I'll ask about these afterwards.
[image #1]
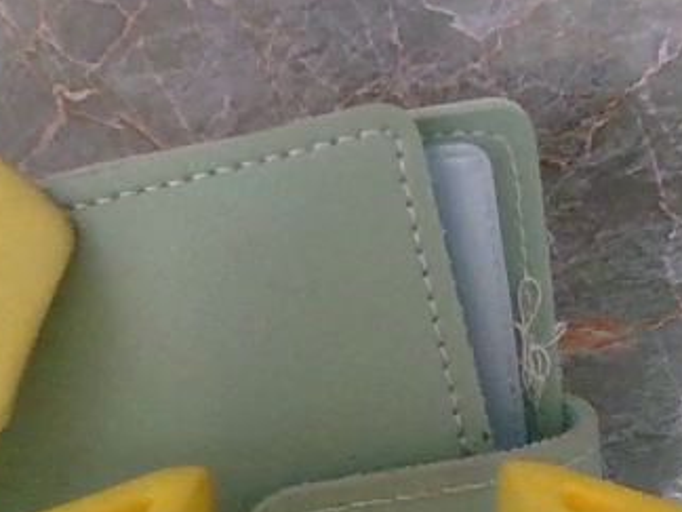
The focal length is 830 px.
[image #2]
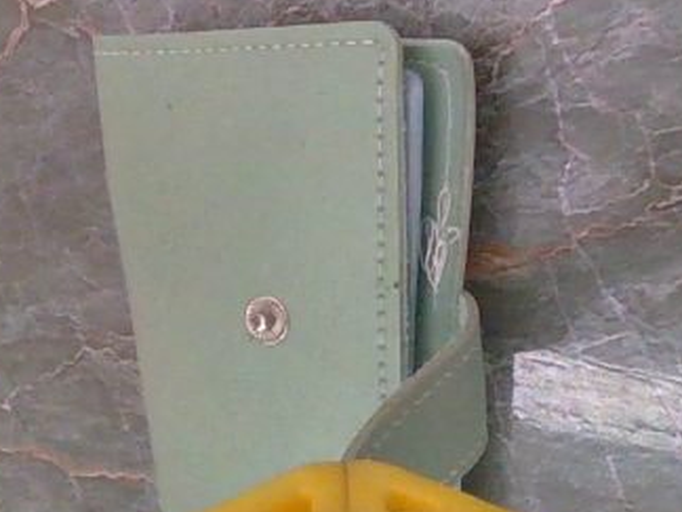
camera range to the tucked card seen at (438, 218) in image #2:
13.7 cm.
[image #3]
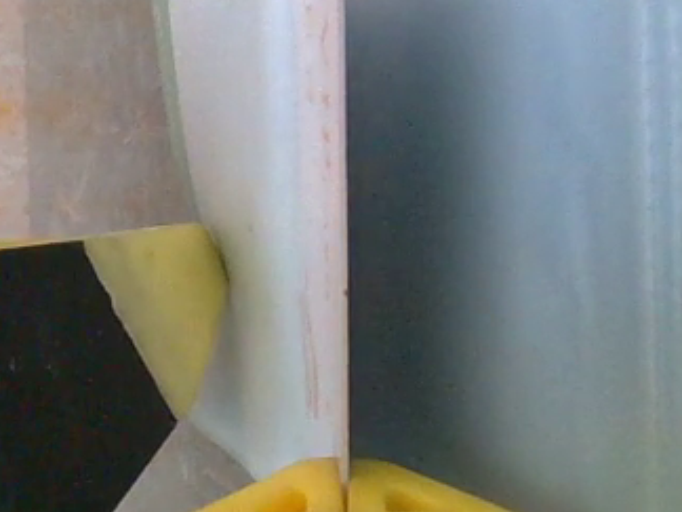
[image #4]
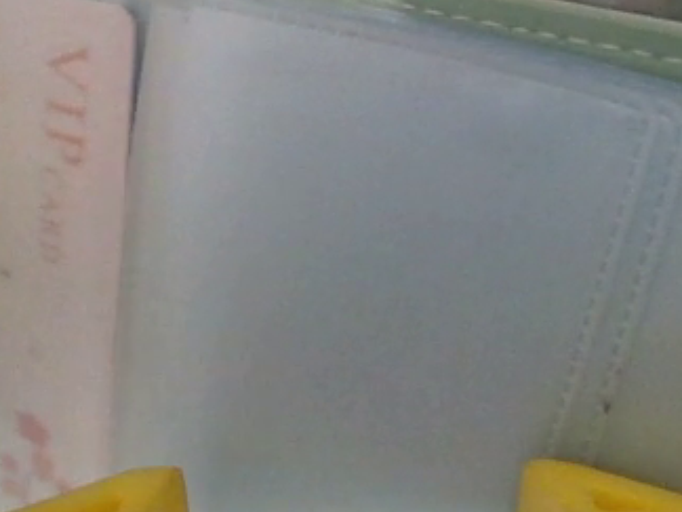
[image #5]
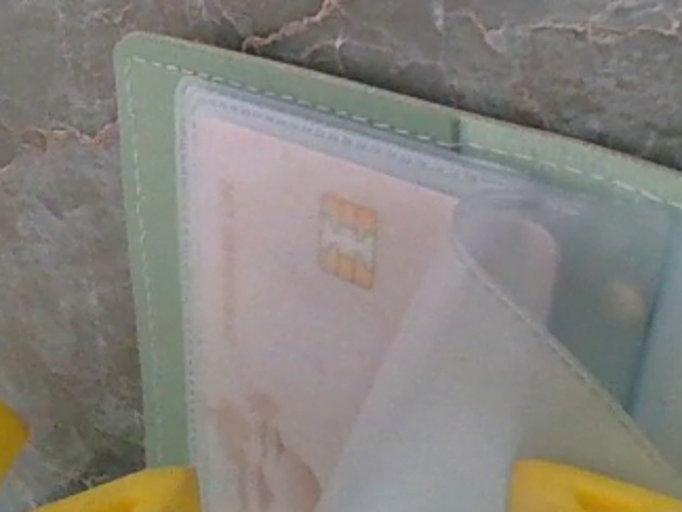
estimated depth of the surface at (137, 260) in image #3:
14.4 cm.
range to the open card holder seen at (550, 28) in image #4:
8.3 cm.
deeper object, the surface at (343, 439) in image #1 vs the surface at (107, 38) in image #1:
The surface at (107, 38) in image #1.
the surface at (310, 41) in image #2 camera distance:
13.4 cm.
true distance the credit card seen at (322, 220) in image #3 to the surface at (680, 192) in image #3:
3.9 cm.
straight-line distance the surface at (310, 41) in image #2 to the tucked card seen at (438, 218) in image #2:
3.6 cm.
